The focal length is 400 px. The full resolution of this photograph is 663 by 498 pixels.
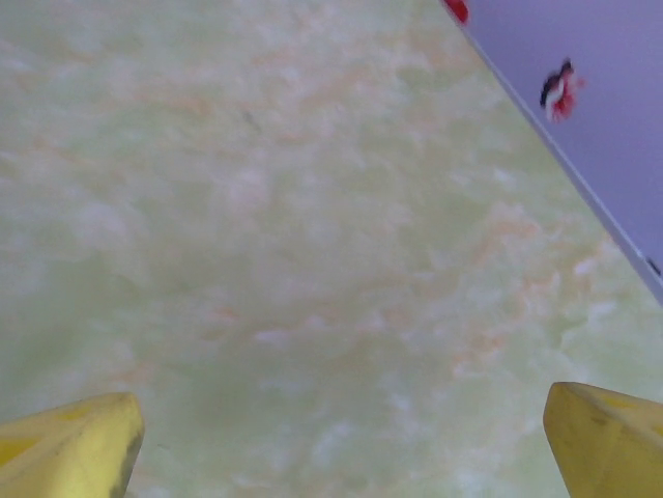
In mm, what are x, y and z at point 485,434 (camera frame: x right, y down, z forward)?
(67, 82, 179)

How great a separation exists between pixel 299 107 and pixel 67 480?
0.24m

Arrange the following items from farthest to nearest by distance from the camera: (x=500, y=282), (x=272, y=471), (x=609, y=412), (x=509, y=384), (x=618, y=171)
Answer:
1. (x=618, y=171)
2. (x=500, y=282)
3. (x=509, y=384)
4. (x=272, y=471)
5. (x=609, y=412)

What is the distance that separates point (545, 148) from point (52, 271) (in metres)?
0.30

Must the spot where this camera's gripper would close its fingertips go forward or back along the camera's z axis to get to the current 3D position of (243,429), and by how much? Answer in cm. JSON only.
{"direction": "forward", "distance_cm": 7.8}

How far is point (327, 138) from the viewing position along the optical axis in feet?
0.84

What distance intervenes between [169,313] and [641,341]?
0.24 m

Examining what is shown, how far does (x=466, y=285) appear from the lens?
0.21 meters

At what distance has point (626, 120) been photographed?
281 millimetres

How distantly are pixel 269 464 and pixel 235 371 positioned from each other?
0.136ft

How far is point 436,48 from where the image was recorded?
1.027 ft

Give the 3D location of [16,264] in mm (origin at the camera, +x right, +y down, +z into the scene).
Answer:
(-158, 7, 198)

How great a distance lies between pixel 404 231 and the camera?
0.745 feet

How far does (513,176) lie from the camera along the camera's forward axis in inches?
10.03

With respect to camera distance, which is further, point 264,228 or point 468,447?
point 264,228

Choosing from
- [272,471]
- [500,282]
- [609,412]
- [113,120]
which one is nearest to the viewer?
[609,412]

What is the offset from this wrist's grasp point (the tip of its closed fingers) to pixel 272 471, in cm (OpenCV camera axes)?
(-2.7, 5.5, 7.2)

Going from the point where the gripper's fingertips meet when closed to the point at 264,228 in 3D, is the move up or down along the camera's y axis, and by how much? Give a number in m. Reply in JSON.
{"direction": "up", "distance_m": 0.048}

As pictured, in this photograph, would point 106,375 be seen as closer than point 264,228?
Yes

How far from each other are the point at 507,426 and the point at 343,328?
8.6 cm

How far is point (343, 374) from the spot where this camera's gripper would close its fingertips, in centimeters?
9.6

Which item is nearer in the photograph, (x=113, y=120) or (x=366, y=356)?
(x=366, y=356)

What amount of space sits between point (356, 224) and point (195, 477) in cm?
14.2

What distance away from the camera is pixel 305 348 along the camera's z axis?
19.0 cm

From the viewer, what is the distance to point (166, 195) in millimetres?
225

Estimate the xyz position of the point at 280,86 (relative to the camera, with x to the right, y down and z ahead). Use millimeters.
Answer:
(-37, -112, 276)

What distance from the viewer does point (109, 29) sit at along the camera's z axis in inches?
11.39
